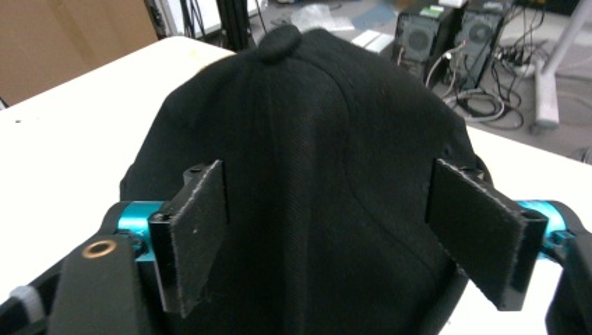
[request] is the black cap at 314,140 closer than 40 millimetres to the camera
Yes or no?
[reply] no
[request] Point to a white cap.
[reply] no white cap in view
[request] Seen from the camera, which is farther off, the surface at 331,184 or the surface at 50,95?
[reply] the surface at 50,95
